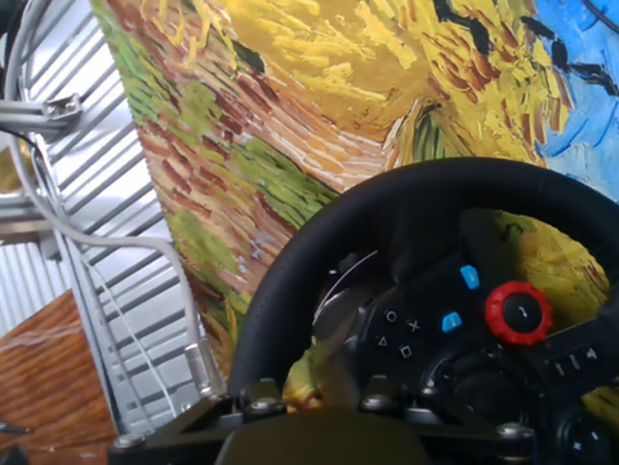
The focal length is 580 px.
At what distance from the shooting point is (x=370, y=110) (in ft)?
1.689

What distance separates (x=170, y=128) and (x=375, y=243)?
424mm

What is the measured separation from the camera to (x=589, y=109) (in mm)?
407

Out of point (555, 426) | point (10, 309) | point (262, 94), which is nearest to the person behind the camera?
point (555, 426)

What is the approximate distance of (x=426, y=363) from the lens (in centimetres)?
31.0

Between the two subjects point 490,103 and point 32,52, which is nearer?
point 490,103

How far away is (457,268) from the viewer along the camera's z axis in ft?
1.041

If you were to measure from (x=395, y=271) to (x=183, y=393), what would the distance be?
0.460 meters

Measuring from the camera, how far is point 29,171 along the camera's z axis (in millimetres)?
839

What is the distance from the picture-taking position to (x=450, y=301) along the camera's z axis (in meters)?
0.315

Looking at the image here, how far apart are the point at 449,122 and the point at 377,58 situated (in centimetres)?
8.9

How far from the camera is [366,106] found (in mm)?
516

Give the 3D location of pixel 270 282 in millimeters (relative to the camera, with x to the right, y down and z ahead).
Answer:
(-20, 25, 299)

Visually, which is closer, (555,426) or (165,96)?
(555,426)

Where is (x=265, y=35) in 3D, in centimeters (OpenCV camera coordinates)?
(-4.4, -19.5, 57.9)

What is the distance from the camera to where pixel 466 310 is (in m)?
0.316

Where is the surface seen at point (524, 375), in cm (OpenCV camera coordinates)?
(11.5, 7.6, 30.9)

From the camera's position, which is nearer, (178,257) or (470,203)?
(470,203)

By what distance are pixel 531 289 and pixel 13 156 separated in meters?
0.763

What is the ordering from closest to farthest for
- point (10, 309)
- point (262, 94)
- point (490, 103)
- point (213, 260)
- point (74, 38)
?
point (490, 103) < point (262, 94) < point (213, 260) < point (74, 38) < point (10, 309)

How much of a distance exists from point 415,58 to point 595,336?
0.272 meters

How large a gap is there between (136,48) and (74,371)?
542mm

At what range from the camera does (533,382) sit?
30.9cm
